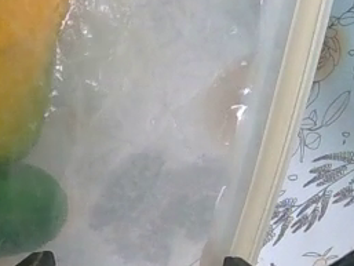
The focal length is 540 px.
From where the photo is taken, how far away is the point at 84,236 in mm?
243

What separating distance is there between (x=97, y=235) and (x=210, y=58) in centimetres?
9.4

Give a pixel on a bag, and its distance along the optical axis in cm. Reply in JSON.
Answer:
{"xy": [153, 128], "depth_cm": 24.0}

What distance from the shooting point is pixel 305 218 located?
28.4 centimetres

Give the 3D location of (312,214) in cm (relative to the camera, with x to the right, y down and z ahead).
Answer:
(7.0, 4.3, 28.5)

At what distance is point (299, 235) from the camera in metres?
0.286

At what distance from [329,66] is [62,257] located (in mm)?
154

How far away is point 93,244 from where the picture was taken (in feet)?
0.806

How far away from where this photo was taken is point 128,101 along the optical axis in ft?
0.767

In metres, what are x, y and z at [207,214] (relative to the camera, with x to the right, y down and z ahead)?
(0.014, 0.039, 0.259)

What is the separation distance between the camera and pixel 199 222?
26.0 centimetres

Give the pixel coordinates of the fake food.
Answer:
[8,32]

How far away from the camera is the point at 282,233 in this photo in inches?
11.11

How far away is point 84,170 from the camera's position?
0.236 m
